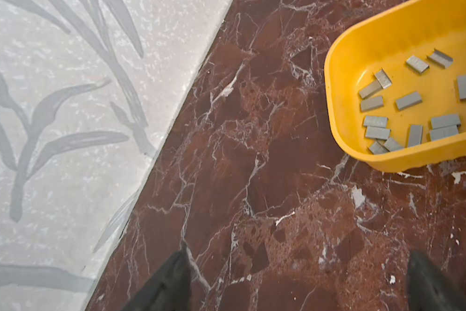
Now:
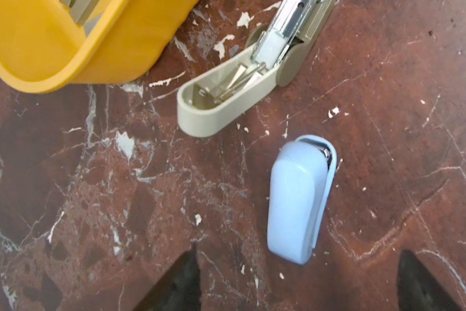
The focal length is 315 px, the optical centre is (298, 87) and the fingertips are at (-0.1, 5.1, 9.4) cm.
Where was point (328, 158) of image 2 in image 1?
out of view
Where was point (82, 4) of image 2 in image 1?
[371, 103]
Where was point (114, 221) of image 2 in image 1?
[327, 240]
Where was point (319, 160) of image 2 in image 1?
out of view
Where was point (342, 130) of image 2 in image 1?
out of view
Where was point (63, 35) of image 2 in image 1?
[352, 113]
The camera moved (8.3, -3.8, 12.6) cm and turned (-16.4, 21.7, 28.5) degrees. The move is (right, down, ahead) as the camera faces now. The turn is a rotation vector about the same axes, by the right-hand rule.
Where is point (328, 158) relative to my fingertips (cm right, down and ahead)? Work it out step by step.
In image 1: out of view, so can't triangulate
Depth by eye ≈ 17.9 cm
Right of the camera ≈ 1.7 cm
Down from the camera ≈ 3.7 cm
From the fingertips = (right, down, depth) - fingertips = (1.7, 3.7, 17.9) - (-0.1, 5.1, 9.4) = (1.8, -1.4, 8.5) cm
Would closing now pinch that exact spot? no
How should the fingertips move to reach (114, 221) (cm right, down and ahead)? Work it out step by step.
In image 1: (327, 240)
Lens distortion: small
Corrected for the turn = (327, 240) rotated by (16.4, -21.7, -28.5) degrees = (256, 141)
Shift in x = 256 - 114 = 142 px
Pixels from centre = 256 - 298 = -42 px
Depth = (focal length × move right - pixels from centre × move ahead) / shift = (315 × 8.3 - (-42) × 12.6) / 142 = (2614.5 - (-529.2)) / 142 = 3143.7 / 142 = 22.1 cm
Right of the camera ≈ -12.9 cm
Down from the camera ≈ 8.7 cm
From the fingertips = (right, down, depth) - fingertips = (-12.9, 8.7, 22.1) - (-0.1, 5.1, 9.4) = (-12.8, 3.6, 12.7) cm
Would closing now pinch that exact spot? no
